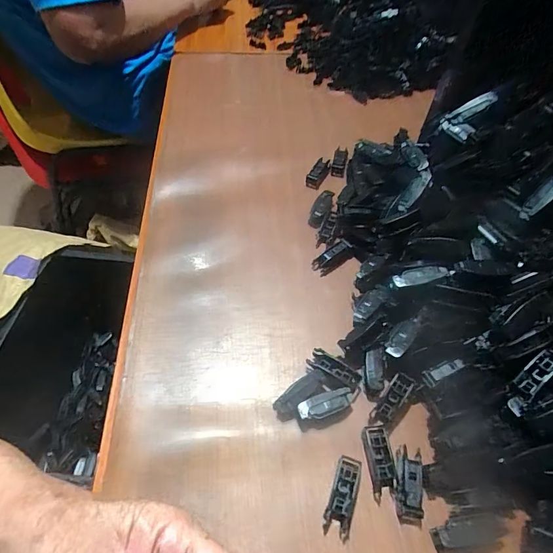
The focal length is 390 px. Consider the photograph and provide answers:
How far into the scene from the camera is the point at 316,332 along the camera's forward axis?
37.8 cm

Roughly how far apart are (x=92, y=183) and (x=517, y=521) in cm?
101.0

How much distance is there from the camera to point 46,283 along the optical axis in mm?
840

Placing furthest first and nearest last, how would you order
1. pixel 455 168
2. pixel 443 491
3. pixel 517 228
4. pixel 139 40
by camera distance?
pixel 139 40
pixel 455 168
pixel 517 228
pixel 443 491

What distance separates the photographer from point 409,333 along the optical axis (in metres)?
0.34

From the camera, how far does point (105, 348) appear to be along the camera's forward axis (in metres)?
0.96

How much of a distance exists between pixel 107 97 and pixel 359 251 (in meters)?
0.64

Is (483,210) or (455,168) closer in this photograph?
(483,210)

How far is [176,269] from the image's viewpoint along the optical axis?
41.5cm

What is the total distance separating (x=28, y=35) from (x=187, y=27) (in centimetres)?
33.4

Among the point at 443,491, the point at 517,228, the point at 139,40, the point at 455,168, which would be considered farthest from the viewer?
the point at 139,40

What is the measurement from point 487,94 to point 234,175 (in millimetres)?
308

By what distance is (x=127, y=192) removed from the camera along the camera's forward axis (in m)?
0.99

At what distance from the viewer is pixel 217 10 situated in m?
0.85

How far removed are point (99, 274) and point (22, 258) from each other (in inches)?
5.68

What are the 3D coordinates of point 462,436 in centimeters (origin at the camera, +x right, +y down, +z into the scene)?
(14.3, 12.3, 29.8)

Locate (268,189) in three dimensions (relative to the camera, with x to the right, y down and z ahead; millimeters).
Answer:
(-10, -113, 504)

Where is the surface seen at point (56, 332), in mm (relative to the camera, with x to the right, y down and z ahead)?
(-530, 135, 936)

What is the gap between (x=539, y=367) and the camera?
295 mm

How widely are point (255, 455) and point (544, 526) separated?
214 mm

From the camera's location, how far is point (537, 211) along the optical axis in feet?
1.12

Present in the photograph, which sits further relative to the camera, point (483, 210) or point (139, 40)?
point (139, 40)

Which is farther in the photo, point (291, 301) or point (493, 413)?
point (291, 301)
